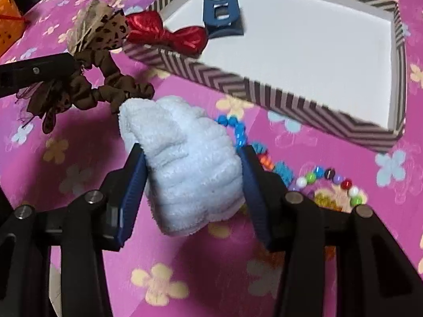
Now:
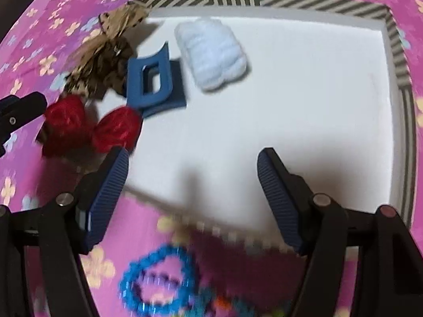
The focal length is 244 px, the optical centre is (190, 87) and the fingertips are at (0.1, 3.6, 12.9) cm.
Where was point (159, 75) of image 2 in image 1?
[227, 11]
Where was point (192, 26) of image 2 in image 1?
out of view
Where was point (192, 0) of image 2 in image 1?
out of view
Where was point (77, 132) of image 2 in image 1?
[157, 33]
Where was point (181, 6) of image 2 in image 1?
out of view
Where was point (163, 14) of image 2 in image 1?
out of view
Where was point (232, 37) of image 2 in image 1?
[279, 4]
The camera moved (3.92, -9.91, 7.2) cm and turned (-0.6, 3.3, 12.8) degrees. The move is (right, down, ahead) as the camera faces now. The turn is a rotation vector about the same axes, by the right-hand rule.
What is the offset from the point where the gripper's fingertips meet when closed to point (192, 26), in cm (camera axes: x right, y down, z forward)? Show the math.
In image 1: out of view, so can't triangulate
Estimated depth ~ 23.5 cm
Right of the camera ~ 0.3 cm
Down from the camera ~ -6.1 cm
From the fingertips = (right, down, depth) - fingertips = (0.3, -6.1, 23.5) - (0.1, 3.6, 12.9) = (0.2, -9.7, 10.6) cm
Would the fingertips close on that exact spot? no
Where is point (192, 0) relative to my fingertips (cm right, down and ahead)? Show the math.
In image 1: out of view, so can't triangulate
Estimated depth ~ 28.5 cm
Right of the camera ~ 0.3 cm
Down from the camera ~ -10.7 cm
From the fingertips = (right, down, depth) - fingertips = (0.3, -10.7, 28.5) - (0.1, 3.6, 12.9) = (0.2, -14.3, 15.6) cm
Would the fingertips close on that exact spot? no
